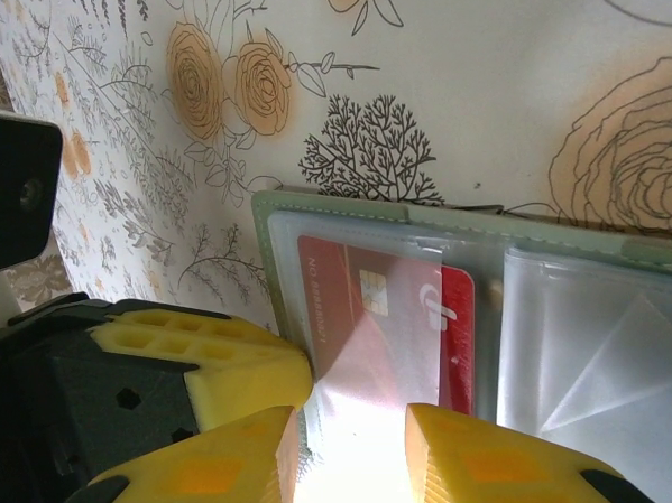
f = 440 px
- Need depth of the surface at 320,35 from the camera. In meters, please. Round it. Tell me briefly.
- The z-distance from the camera to the surface at 320,35 is 0.11 meters.
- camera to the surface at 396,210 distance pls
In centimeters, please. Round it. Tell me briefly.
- The surface at 396,210 has a depth from the camera of 10 centimeters.
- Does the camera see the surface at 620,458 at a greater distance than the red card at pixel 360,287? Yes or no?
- No
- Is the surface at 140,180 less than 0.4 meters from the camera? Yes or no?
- Yes
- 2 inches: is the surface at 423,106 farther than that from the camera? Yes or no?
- Yes
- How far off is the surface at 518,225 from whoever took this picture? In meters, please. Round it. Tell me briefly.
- Seen from the camera, the surface at 518,225 lies at a depth of 0.08 meters.
